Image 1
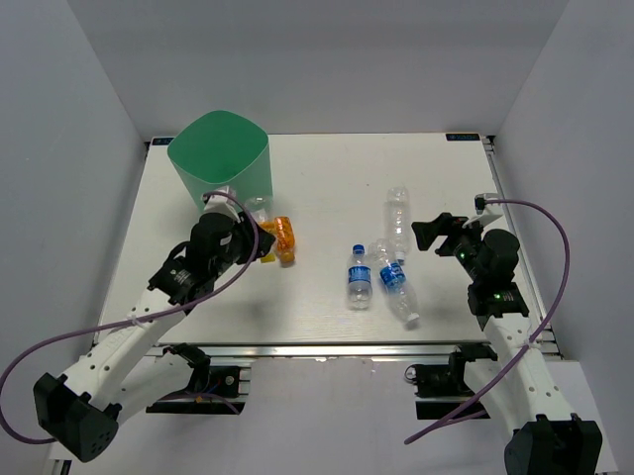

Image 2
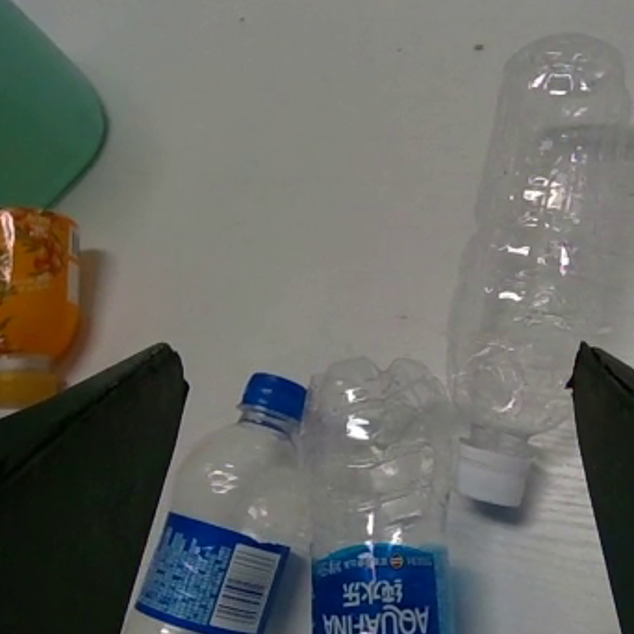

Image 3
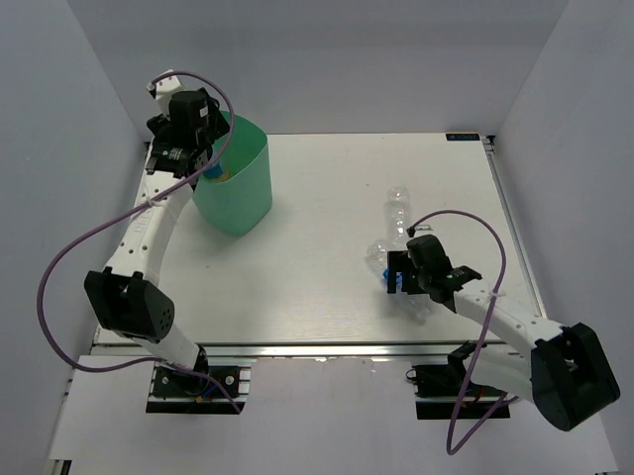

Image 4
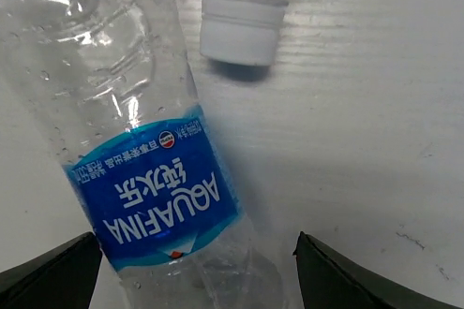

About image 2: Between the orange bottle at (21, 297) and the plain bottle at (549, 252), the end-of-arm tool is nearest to the plain bottle.
